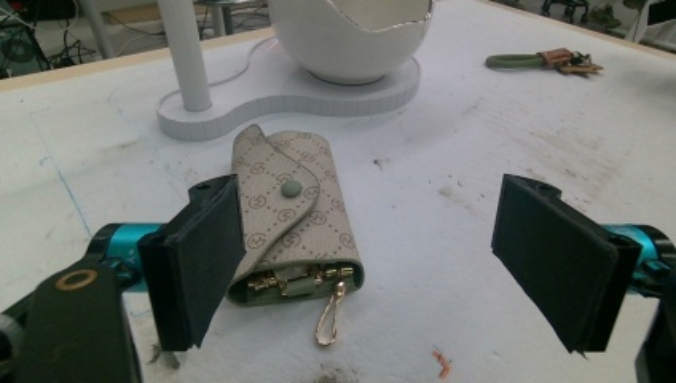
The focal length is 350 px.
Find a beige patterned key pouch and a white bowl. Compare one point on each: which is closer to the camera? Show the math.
Beige patterned key pouch: pixel (302, 260), depth: about 15.2 cm
White bowl: pixel (351, 39), depth: about 25.0 cm
Compare the depths: 15.2 < 25.0
Closer: beige patterned key pouch
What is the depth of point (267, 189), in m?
0.176
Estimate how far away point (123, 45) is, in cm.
184.0
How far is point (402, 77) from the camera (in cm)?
32.6
